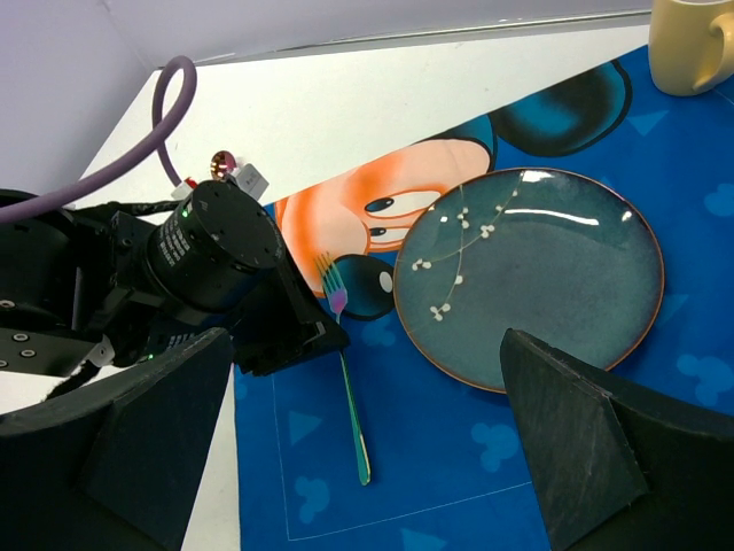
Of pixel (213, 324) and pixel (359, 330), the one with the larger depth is pixel (359, 330).
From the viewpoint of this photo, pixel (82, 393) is 8.9 centimetres away.
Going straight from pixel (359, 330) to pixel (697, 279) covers 27.8 centimetres.
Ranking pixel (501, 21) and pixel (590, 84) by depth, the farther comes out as pixel (501, 21).
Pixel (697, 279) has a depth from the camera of 34.2 centimetres.
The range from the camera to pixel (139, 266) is 22.2 centimetres.
